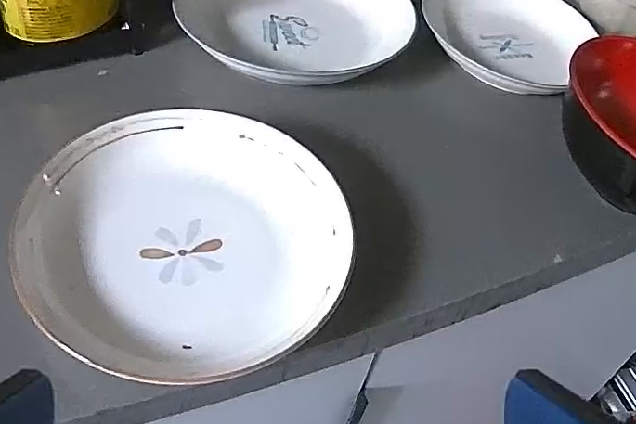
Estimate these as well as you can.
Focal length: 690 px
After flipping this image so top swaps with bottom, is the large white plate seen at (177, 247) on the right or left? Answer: Left
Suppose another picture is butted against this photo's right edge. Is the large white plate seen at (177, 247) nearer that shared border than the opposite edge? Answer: No
